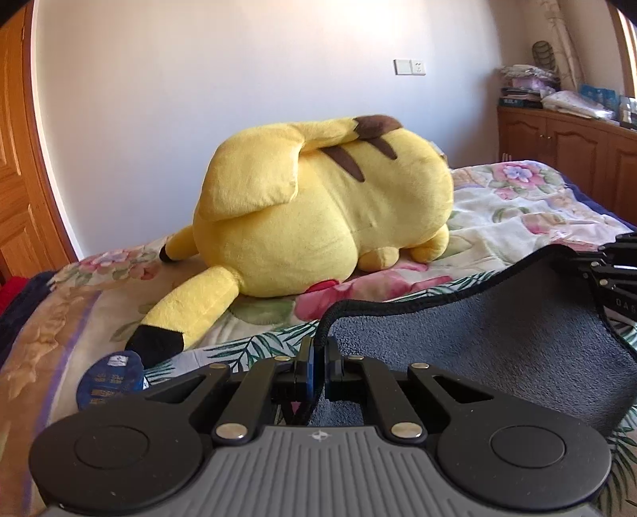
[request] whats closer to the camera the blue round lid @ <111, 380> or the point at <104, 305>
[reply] blue round lid @ <111, 380>
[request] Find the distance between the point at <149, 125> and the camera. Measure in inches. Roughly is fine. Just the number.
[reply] 41
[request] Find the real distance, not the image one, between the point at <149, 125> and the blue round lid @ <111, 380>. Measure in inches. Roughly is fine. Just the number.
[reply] 52
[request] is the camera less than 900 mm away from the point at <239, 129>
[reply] No.
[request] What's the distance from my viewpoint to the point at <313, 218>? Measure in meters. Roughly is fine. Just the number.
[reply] 0.35
